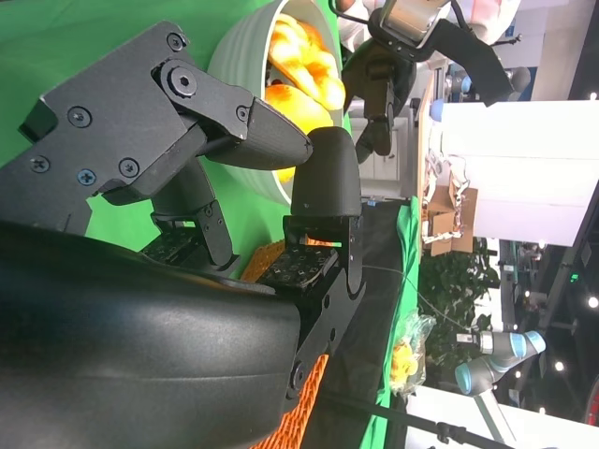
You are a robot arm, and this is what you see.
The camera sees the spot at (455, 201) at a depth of 2195 millimeters.
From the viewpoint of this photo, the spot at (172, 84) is 98 millimeters away.
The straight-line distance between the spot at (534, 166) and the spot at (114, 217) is 2409 millimeters.
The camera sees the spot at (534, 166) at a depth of 2126 millimeters.
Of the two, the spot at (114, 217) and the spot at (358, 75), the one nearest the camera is the spot at (114, 217).
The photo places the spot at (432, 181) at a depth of 2108 millimeters.
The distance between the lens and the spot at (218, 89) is 110 millimeters.
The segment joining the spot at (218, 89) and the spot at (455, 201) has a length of 2289 millimeters.
